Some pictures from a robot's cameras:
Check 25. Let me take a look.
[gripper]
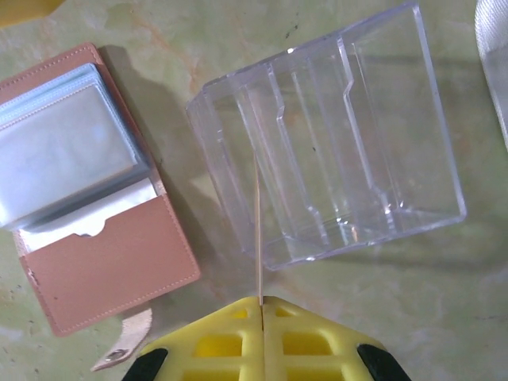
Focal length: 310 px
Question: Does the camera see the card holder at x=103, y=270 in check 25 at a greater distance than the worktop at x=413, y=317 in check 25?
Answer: no

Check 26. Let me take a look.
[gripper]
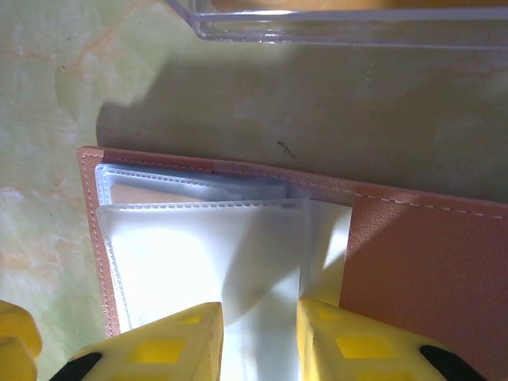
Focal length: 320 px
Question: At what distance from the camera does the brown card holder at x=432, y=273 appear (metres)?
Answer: 0.074 m

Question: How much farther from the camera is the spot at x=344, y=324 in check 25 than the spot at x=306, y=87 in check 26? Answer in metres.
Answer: 0.144 m

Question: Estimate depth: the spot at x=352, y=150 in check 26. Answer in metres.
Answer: 0.081 m

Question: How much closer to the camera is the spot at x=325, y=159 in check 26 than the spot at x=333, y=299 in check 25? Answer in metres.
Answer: 0.137 m

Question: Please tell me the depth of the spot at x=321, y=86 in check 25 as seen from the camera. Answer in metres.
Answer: 0.195 m

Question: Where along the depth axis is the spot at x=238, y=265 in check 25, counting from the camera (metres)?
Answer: 0.215 m

